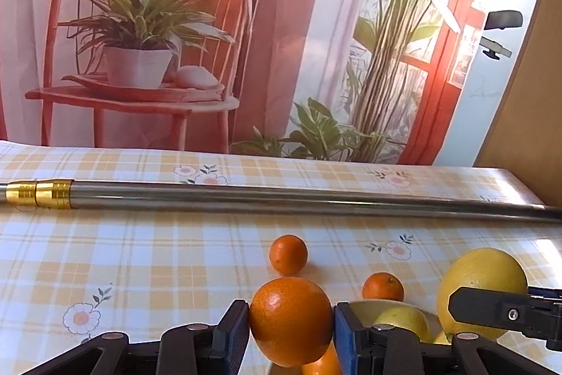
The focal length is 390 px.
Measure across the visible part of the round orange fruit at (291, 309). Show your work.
Actual size ~ 3.5 cm
Edge pixels: (291, 277), (291, 367)
Apparent size = 367 - 277 = 90 px
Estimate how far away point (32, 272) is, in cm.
28.3
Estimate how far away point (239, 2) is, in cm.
63.8
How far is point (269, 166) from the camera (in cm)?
50.9
